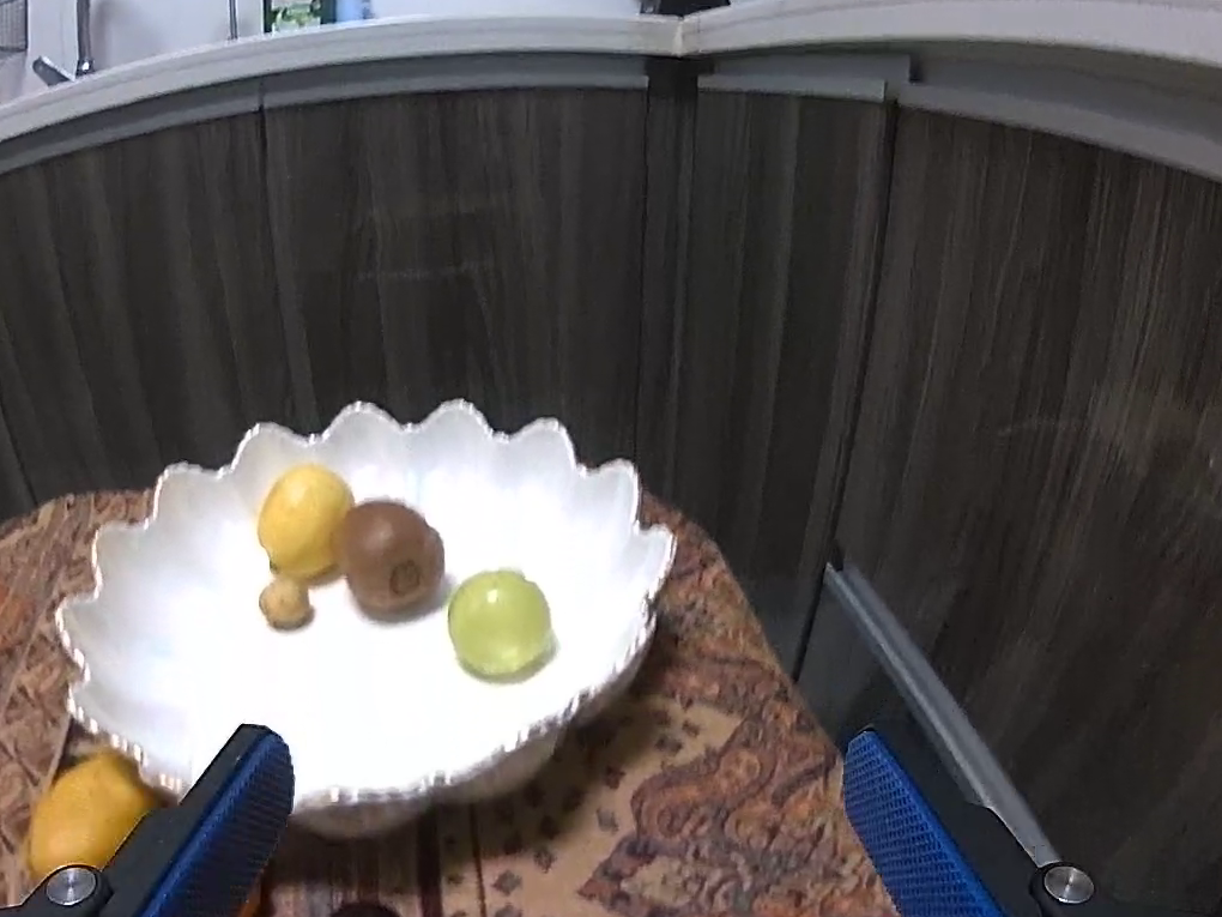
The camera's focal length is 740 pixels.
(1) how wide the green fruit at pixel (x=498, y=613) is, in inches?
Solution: approximately 1.8 in
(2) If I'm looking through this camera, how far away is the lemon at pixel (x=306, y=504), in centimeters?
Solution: approximately 37.4 cm
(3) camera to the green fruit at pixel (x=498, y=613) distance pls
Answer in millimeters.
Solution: approximately 321 mm
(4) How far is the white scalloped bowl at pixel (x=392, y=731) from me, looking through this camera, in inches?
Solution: approximately 12.1 in
